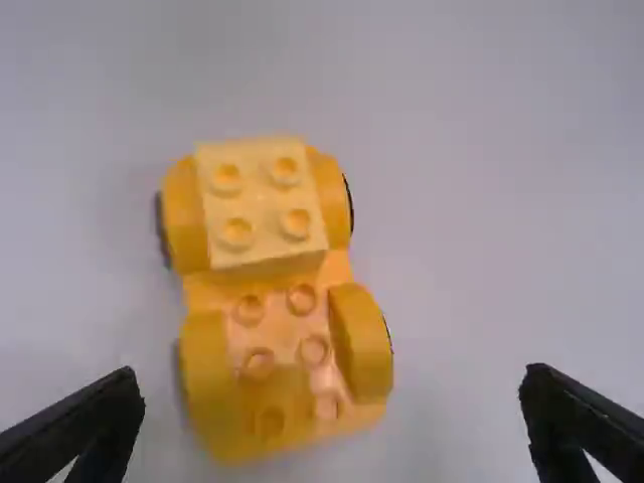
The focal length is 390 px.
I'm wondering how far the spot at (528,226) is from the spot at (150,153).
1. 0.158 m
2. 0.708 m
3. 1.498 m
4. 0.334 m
1
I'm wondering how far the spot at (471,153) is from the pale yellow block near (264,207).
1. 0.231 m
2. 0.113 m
2
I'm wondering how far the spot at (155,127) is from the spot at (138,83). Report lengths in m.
0.024 m.
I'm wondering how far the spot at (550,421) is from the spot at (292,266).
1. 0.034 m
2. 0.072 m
2
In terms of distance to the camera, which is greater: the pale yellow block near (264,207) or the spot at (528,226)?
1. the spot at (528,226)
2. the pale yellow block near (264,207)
1
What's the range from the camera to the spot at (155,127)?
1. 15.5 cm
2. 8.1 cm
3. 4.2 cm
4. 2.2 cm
1
